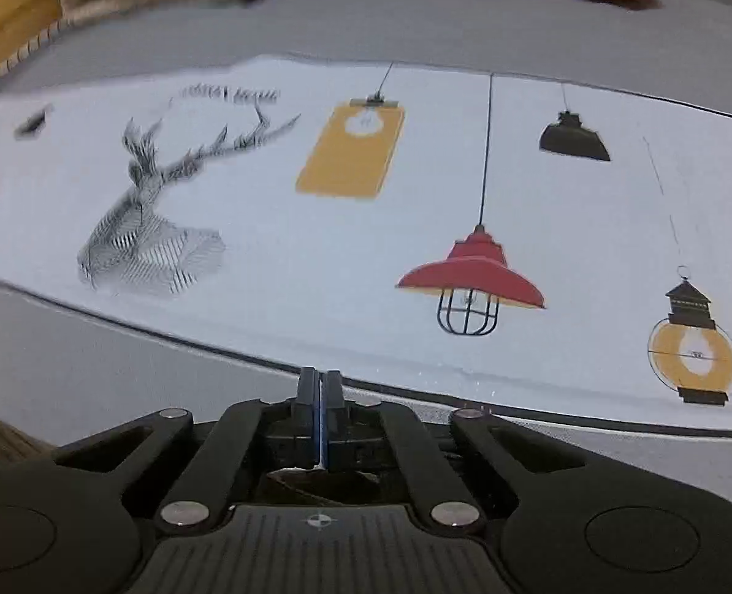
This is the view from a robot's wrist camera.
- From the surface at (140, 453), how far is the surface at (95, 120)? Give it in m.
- 0.509 meters or so.
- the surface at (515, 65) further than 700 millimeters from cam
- no
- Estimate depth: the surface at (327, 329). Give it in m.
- About 0.251 meters.
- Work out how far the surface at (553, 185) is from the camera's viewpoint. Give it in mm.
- That's 301 millimeters.
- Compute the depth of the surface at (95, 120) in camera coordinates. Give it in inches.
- It's 17.2 inches away.
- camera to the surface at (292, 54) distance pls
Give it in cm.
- I'd estimate 45.9 centimeters.
